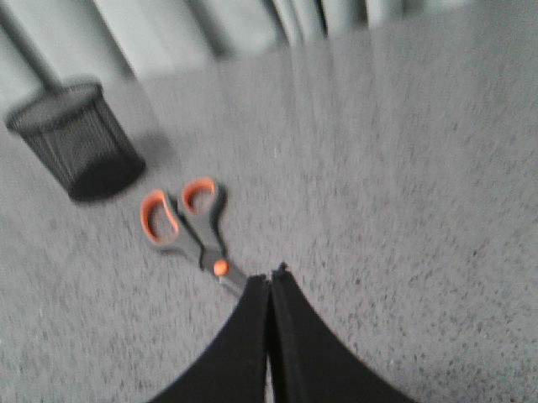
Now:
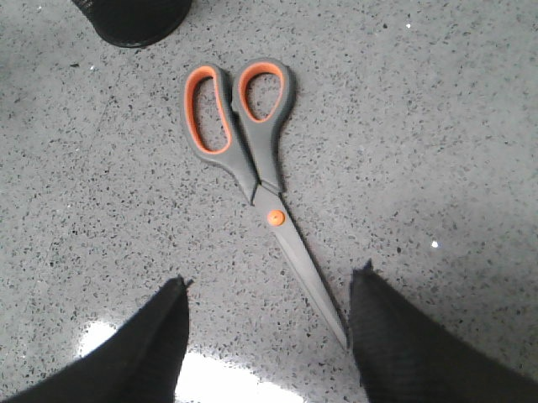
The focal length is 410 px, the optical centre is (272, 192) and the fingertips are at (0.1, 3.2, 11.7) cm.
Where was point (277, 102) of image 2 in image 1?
[212, 199]
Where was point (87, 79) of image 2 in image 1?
[62, 227]
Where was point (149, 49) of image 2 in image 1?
[112, 196]
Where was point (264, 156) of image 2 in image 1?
[205, 231]
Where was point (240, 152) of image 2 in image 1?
[187, 234]
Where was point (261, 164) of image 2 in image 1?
[204, 237]
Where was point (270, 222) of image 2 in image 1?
[217, 272]
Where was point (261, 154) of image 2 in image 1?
[203, 231]
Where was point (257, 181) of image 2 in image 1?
[202, 249]
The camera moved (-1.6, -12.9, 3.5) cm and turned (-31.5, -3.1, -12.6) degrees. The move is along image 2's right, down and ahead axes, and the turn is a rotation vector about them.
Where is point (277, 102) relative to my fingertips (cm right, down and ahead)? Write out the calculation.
In image 1: (212, 199)
Lens distortion: small
With the camera's turn undone = (212, 199) rotated by (31.5, 3.1, 12.6) degrees = (255, -61)
Parallax in y = -61 - 102 = -163 px
Pixels from centre = -61 - 192 = -253 px
Depth = (focal length * move down - pixels from centre * move ahead) / parallax = (410 * (-12.9) - (-253) * 3.5) / (-163) = (-5289 - (-885.5)) / (-163) = -4403.5 / (-163) = 27.0 cm
Right of the camera = (x - centre x) * depth / focal length = (277 - 272) * 27.0 / 410 = 0.3 cm
Down from the camera = (y - centre y) * depth / focal length = (102 - 192) * 27.0 / 410 = -5.9 cm
From the fingertips = (right, down, depth) - fingertips = (0.3, -5.9, 27.0) - (0.1, 3.2, 11.7) = (0.2, -9.1, 15.3) cm
Between the fingers? no
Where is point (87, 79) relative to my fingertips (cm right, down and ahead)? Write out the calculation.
In image 1: (62, 227)
Lens distortion: small
With the camera's turn undone = (62, 227) rotated by (31.5, 3.1, 12.6) degrees = (85, -63)
Parallax in y = -63 - 79 = -142 px
Pixels from centre = -63 - 192 = -255 px
Depth = (focal length * move down - pixels from centre * move ahead) / parallax = (410 * (-12.9) - (-255) * 3.5) / (-142) = (-5289 - (-892.5)) / (-142) = -4396.5 / (-142) = 31.0 cm
Right of the camera: about -13.8 cm
Down from the camera: about -8.5 cm
From the fingertips = (right, down, depth) - fingertips = (-13.8, -8.5, 31.0) - (0.1, 3.2, 11.7) = (-13.9, -11.7, 19.3) cm
Between the fingers? no
